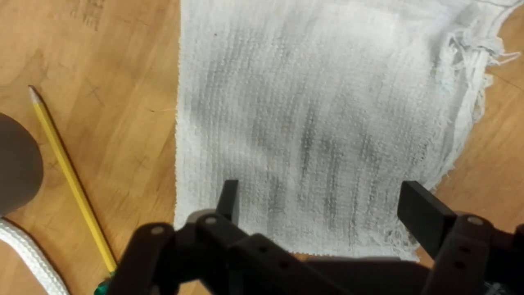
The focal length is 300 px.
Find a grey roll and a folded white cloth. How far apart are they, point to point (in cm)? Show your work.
Grey roll: at (18, 163), depth ≈ 24.4 cm
Folded white cloth: at (311, 102), depth ≈ 22.3 cm
Difference in the image plane ≈ 23.9 cm
Depth difference = 24.4 - 22.3 = 2.1 cm
Distance = √(difference in the image plane² + depth difference²) = √(23.9² + 2.1²) = 24.0 cm
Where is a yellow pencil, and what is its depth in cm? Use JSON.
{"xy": [74, 176], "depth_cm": 25.8}
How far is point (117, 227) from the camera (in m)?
0.271
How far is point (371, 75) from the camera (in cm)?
21.7
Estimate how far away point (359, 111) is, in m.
0.221
